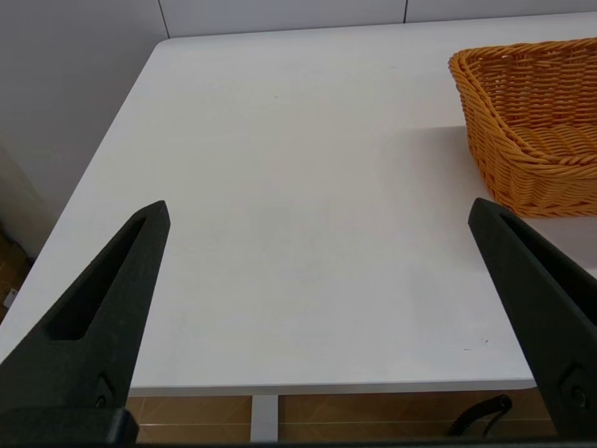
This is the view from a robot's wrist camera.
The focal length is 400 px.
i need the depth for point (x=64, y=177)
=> That's 38.6 inches.
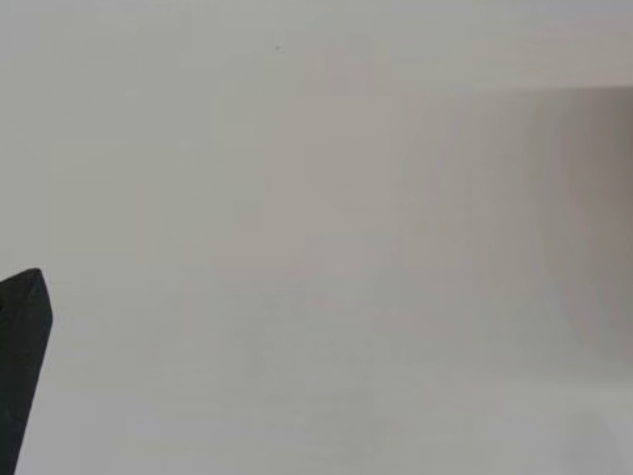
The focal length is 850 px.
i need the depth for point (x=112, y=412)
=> That's 13.5 inches.
